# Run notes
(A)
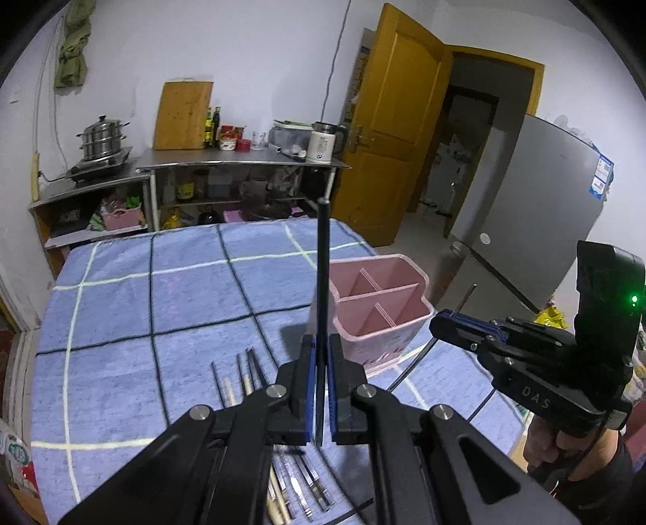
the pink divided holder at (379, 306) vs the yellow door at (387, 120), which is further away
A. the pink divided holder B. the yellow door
B
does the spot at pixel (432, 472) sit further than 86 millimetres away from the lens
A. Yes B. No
B
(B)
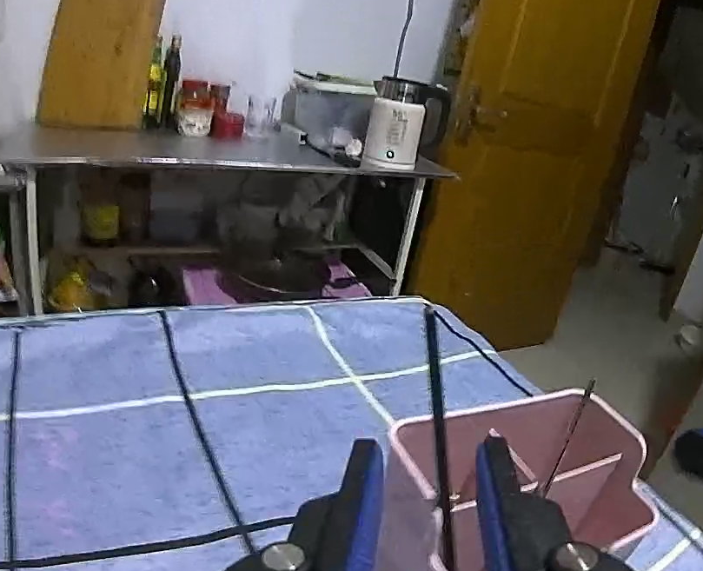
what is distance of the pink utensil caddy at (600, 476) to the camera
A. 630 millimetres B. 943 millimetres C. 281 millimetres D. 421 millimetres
C
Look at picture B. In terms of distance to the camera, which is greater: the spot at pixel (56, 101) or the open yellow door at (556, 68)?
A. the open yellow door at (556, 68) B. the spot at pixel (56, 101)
A
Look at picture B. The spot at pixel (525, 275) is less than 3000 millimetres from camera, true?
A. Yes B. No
A
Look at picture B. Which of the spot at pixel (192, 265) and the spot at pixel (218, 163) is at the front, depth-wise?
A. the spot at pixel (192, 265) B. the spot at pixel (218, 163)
B
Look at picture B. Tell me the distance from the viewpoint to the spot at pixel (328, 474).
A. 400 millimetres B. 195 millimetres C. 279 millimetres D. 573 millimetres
A
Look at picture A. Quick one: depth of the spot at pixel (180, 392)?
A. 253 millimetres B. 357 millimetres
A
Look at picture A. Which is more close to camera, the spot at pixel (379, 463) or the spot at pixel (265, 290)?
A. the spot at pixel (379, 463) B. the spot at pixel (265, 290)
A
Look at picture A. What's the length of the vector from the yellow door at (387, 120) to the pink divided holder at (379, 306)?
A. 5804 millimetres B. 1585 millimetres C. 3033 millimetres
B
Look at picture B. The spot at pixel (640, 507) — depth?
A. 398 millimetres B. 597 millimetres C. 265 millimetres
C
